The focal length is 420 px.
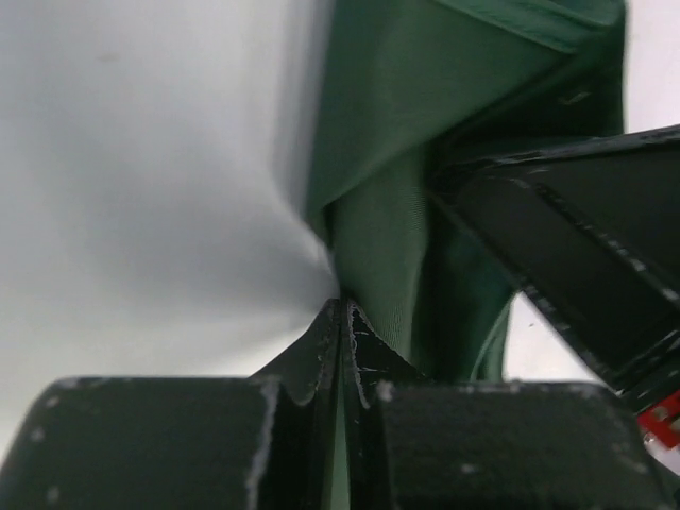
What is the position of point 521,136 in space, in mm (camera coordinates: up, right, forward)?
(41, 63, 140)

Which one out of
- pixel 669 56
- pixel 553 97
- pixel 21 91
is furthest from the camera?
pixel 669 56

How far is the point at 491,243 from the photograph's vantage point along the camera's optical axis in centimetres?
10.4

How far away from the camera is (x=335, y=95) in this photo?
11.4 cm

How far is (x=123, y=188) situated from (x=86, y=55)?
0.093 feet

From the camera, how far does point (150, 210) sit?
0.102 metres

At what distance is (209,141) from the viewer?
103 mm

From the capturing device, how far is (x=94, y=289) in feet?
0.334

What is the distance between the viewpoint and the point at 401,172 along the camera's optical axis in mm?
133

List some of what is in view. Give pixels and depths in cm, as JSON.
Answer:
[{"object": "napkin", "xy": [392, 139], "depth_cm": 12.2}]

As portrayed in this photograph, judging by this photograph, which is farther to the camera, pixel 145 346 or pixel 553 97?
pixel 553 97

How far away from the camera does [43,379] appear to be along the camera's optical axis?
0.103 m

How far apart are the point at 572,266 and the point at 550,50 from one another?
8.4cm

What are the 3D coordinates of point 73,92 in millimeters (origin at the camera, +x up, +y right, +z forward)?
(34, -55, 85)

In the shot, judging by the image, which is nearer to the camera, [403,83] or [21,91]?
[21,91]

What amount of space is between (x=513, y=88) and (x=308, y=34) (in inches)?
2.80

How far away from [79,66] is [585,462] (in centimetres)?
10.4

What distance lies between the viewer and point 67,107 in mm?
85
